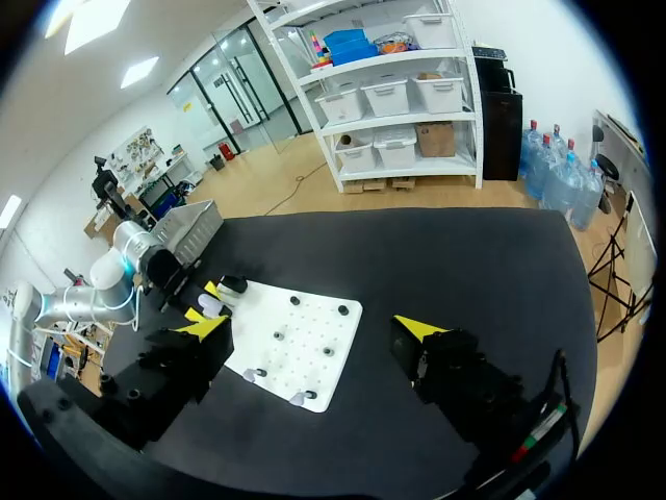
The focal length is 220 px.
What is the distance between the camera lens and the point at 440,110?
100.7 centimetres

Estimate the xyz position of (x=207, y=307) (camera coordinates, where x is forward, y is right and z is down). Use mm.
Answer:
(317, -183, 106)

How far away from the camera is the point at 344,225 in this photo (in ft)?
1.348

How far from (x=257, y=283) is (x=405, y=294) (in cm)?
25.3

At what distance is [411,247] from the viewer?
0.321 m

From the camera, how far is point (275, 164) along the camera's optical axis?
2.900 m

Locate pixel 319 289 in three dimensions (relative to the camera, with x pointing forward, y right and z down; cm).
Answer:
(33.5, 0.1, 7.1)

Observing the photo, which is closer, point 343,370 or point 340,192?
point 343,370

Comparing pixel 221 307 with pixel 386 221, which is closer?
pixel 221 307

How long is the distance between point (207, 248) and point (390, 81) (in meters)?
1.361

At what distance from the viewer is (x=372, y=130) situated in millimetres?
1509

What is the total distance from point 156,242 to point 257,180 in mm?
2568

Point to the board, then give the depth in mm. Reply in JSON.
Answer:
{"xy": [303, 355], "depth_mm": 264}

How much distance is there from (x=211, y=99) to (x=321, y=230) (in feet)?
14.899

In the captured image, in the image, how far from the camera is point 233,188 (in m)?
2.909

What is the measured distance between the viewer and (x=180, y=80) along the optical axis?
9.722 feet

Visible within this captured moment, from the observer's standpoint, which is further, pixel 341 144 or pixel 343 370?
pixel 341 144

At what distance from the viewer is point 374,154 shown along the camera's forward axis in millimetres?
1525
